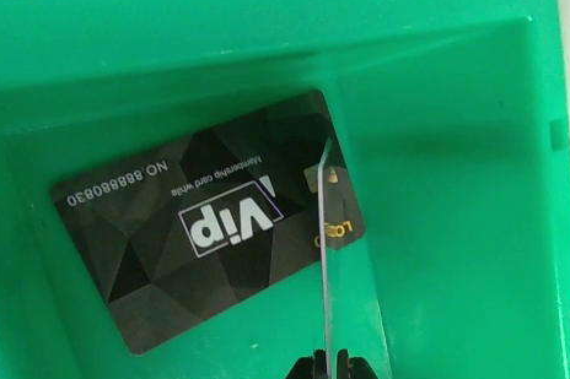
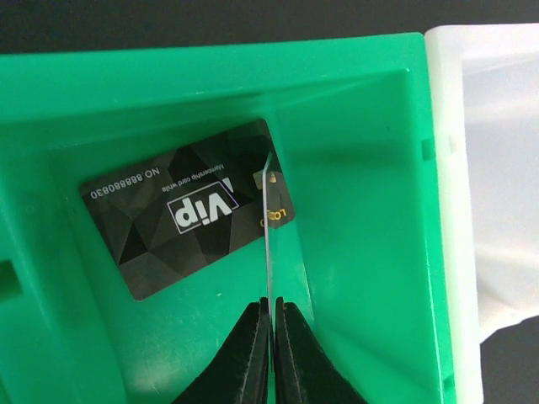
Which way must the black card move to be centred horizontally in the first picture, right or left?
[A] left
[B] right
B
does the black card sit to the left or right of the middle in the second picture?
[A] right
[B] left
B
